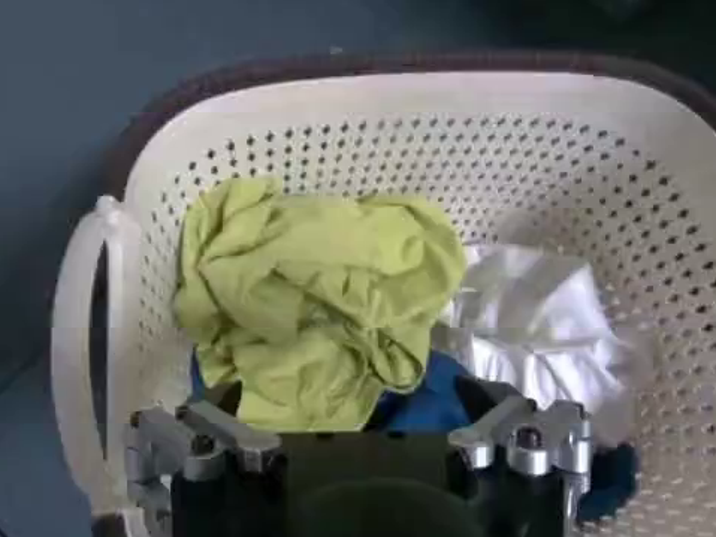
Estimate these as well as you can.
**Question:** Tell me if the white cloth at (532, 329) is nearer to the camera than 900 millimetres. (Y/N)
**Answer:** Y

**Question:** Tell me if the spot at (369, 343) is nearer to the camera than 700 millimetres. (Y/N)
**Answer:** Y

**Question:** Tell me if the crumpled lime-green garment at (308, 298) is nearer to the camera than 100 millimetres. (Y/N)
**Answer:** N

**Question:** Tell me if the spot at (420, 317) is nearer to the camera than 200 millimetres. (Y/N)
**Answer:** N

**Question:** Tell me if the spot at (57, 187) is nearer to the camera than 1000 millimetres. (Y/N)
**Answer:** Y

